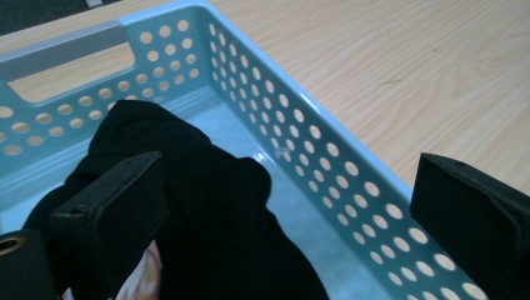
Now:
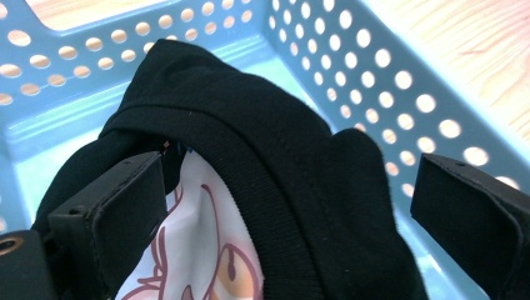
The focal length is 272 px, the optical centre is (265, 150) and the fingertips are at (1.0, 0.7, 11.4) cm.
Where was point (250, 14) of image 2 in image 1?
[197, 71]
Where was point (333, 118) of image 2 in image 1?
[267, 148]
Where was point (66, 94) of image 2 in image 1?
[44, 151]
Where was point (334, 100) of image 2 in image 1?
[266, 134]
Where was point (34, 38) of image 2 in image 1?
[15, 110]
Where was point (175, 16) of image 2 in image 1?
[132, 81]
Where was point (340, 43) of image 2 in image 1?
[258, 91]
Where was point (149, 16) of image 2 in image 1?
[109, 83]
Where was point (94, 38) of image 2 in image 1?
[64, 104]
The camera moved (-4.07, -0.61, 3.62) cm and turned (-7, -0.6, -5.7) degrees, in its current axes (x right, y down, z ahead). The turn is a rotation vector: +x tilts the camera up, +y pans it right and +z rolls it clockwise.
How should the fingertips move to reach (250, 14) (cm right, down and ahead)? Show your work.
In image 1: (197, 71)
Lens distortion: small
Without the rotation = (197, 71) rotated by (7, 0.6, 5.7) degrees = (207, 27)
Parallax in x = 207 - 250 = -43 px
Pixels from centre = 207 - 265 = -58 px
Depth = (focal length × move right - pixels from centre × move ahead) / parallax = (272 × (-4.07) - (-58) × 3.62) / (-43) = (-1107.04 - (-209.96)) / (-43) = -897.08 / (-43) = 20.9 cm
Right of the camera = (x - centre x) × depth / focal length = (250 - 265) × 20.9 / 272 = -1.2 cm
Down from the camera = (y - centre y) × depth / focal length = (14 - 150) × 20.9 / 272 = -10.4 cm
From the fingertips = (right, down, depth) - fingertips = (-1.2, -10.4, 20.9) - (1.0, 0.7, 11.4) = (-2.2, -11.1, 9.5) cm
Between the fingers? no
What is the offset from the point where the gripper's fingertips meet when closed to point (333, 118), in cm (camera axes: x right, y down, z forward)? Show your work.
In image 1: (267, 148)
Lens distortion: small
Without the rotation = (267, 148) rotated by (7, 0.6, 5.7) degrees = (272, 115)
Parallax in x = 272 - 333 = -61 px
Pixels from centre = 272 - 265 = 7 px
Depth = (focal length × move right - pixels from centre × move ahead) / parallax = (272 × (-4.07) - 7 × 3.62) / (-61) = (-1107.04 - 25.34) / (-61) = -1132.38 / (-61) = 18.6 cm
Right of the camera = (x - centre x) × depth / focal length = (333 - 265) × 18.6 / 272 = 4.7 cm
Down from the camera = (y - centre y) × depth / focal length = (118 - 150) × 18.6 / 272 = -2.2 cm
From the fingertips = (right, down, depth) - fingertips = (4.7, -2.2, 18.6) - (1.0, 0.7, 11.4) = (3.7, -2.9, 7.2) cm
Between the fingers? no
